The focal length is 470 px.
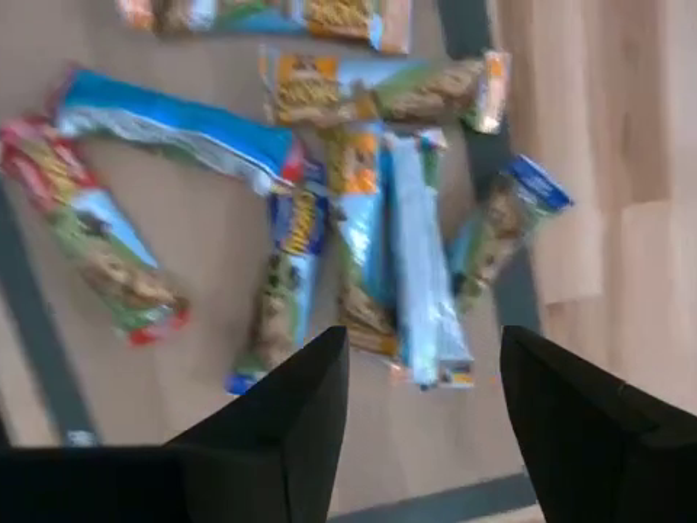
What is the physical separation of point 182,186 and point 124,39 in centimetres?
7.9

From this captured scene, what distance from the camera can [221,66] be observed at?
0.818 feet

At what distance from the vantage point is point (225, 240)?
0.877 feet

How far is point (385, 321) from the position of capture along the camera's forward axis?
0.244 metres

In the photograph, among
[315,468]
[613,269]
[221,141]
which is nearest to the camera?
[315,468]

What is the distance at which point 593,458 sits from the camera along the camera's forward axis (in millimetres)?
65

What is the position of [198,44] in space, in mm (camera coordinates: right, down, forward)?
(-77, -112, 248)

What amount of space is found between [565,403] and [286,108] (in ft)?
0.667

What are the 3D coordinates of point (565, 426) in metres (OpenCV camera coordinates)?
(0.034, 0.026, 0.072)

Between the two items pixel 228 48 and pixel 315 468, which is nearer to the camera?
pixel 315 468

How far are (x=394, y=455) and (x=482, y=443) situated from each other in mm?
55

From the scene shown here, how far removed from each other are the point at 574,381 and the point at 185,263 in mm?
236

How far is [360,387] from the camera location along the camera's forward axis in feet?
0.926

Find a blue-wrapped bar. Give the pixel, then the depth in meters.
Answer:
(418, 284), 0.228 meters

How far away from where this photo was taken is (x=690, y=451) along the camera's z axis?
0.048 metres

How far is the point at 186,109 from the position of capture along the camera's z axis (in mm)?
230

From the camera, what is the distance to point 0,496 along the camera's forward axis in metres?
0.038
